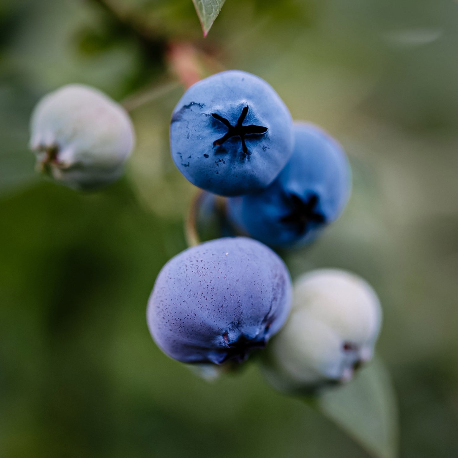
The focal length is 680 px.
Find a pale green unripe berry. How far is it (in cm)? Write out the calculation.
Position in the image: (325, 331)
Endpoints: (285, 389), (361, 279)
Apparent size = sqrt((361 - 285)^2 + (389 - 279)^2) = 134 px
True size: about 1.6 cm
Depth = focal length * true size / apparent size = 680 * 1.6 / 134 = 8.1 cm
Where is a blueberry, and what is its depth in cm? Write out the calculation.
Position in the image: (219, 300)
Endpoints: (152, 335), (287, 268)
Apparent size = sqrt((287 - 152)^2 + (335 - 268)^2) = 151 px
True size: about 1.6 cm
Depth = focal length * true size / apparent size = 680 * 1.6 / 151 = 7.2 cm
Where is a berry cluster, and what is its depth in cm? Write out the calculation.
Position in the image: (256, 208)
Endpoints: (85, 87), (352, 372)
Apparent size = sqrt((352 - 85)^2 + (372 - 87)^2) = 391 px
True size: about 4.5 cm
Depth = focal length * true size / apparent size = 680 * 4.5 / 391 = 7.8 cm
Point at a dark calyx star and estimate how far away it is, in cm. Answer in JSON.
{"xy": [238, 130], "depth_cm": 6.8}
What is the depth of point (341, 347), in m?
0.082
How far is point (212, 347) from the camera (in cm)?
7.2
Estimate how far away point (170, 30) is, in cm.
11.1
